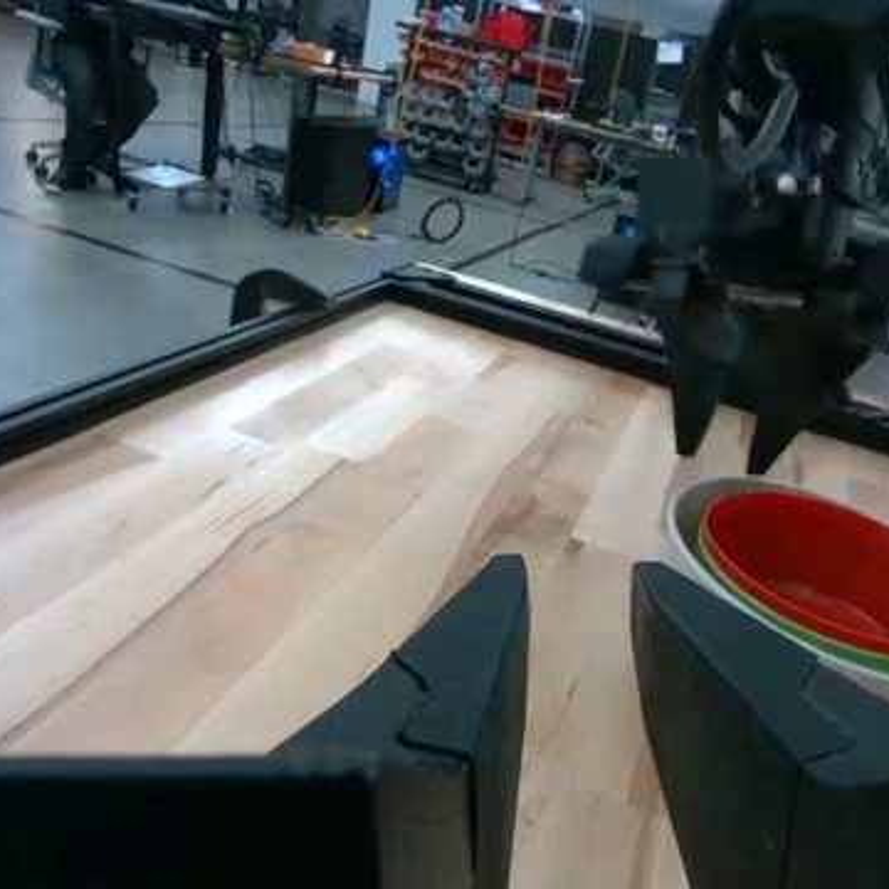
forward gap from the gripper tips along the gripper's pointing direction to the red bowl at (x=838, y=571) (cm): 22.7
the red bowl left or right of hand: right
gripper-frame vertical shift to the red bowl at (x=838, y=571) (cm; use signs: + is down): 11.8
